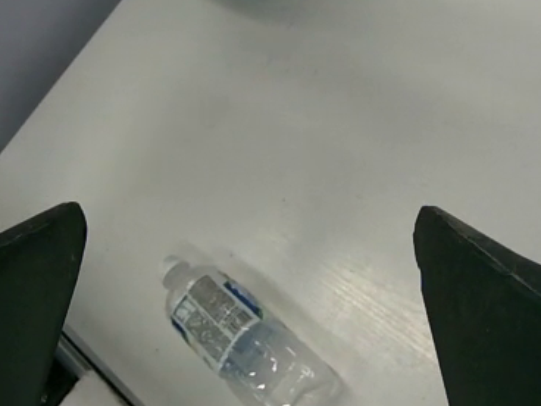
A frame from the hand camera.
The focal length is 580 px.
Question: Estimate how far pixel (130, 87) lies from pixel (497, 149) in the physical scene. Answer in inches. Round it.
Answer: 18 in

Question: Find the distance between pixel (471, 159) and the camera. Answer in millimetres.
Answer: 522 mm

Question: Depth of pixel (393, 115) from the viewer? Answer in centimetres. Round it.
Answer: 57 cm

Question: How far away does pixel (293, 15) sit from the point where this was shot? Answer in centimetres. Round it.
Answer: 68 cm

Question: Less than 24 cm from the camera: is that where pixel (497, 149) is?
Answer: no

